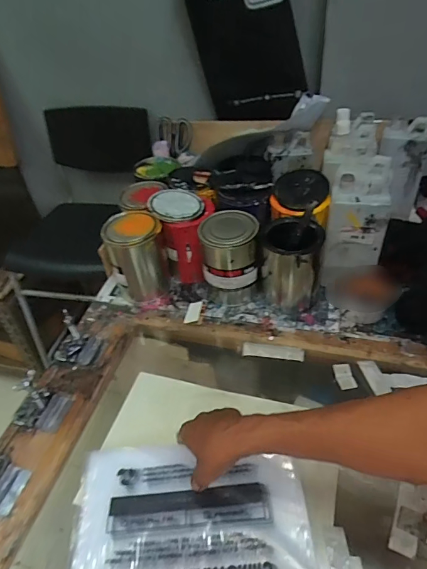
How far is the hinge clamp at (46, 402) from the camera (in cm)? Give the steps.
Edge pixels: (14, 387), (63, 419)
Real size: about 9.0 cm
Size in pixels = sqrt((63 - 14)^2 + (419 - 387)^2) = 59 px
Focal length: about 400 px
Distance = focal length * real size / size in pixels = 400 * 9.0 / 59 = 61.0 cm
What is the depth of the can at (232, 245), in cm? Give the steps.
Edge pixels: (230, 209), (229, 290)
Real size: about 14.9 cm
Size in pixels = sqrt((230 - 229)^2 + (290 - 209)^2) = 81 px
Distance = focal length * real size / size in pixels = 400 * 14.9 / 81 = 73.6 cm
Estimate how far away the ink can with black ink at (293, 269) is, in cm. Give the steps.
Edge pixels: (293, 218), (293, 311)
Real size: about 17.2 cm
Size in pixels = 311 - 218 = 93 px
Distance = focal length * real size / size in pixels = 400 * 17.2 / 93 = 74.0 cm
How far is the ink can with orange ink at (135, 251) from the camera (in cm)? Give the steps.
Edge pixels: (136, 211), (136, 302)
Real size: about 18.0 cm
Size in pixels = 302 - 211 = 91 px
Distance = focal length * real size / size in pixels = 400 * 18.0 / 91 = 79.1 cm
